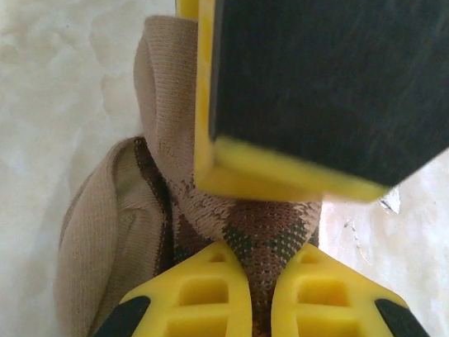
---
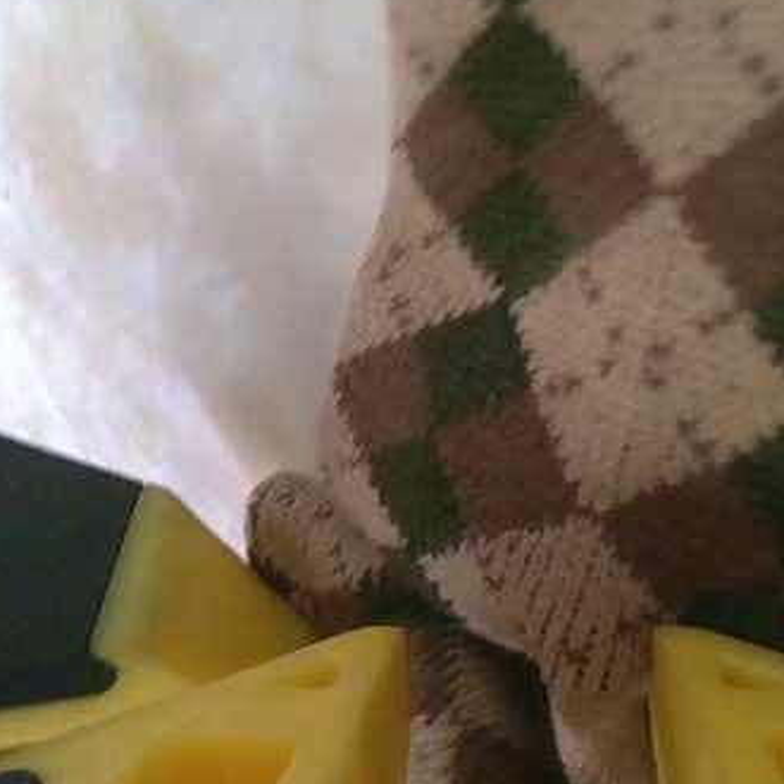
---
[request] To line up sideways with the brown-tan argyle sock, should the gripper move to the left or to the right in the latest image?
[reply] right
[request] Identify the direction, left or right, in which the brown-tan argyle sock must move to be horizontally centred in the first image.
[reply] right
